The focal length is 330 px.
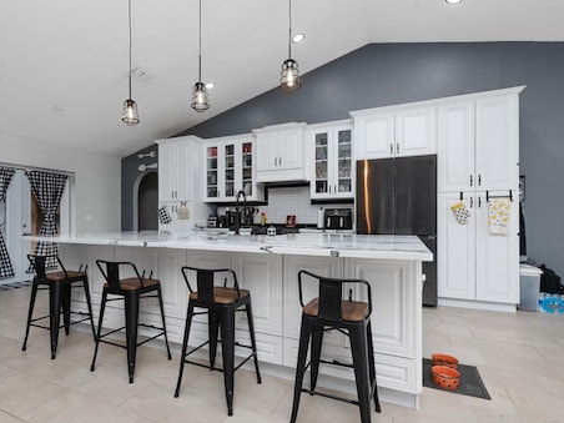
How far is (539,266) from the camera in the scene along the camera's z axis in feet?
14.5

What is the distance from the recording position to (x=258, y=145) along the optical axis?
5.19m

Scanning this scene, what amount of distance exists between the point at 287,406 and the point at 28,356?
215 centimetres

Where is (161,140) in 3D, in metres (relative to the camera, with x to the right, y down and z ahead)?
(-2.15, -1.26, 5.67)

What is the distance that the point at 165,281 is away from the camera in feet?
8.71

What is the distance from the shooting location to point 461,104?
4.24 metres

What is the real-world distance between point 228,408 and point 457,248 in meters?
3.48

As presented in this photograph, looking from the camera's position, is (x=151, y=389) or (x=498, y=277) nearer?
(x=151, y=389)

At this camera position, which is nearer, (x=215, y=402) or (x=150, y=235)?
(x=215, y=402)

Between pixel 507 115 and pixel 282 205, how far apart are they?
3098 mm

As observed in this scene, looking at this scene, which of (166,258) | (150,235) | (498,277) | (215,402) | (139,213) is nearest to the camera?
(215,402)

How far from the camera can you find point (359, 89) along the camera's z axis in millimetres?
5177

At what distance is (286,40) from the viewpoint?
4.48 meters

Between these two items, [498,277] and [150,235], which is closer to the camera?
[150,235]

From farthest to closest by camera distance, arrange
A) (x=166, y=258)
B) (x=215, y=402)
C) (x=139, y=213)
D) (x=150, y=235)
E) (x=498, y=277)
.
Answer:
(x=139, y=213)
(x=498, y=277)
(x=150, y=235)
(x=166, y=258)
(x=215, y=402)

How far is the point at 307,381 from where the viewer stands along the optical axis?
2.24 meters

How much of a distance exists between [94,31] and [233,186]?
9.45 ft

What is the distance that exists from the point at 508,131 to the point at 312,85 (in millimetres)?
2715

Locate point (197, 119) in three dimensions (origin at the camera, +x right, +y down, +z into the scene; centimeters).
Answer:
(-158, -170, 597)

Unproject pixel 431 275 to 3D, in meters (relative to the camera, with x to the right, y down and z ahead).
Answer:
(1.78, 0.78, 4.24)

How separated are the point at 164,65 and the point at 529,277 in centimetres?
510

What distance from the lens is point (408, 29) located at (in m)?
4.54

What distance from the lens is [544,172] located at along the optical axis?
446 cm
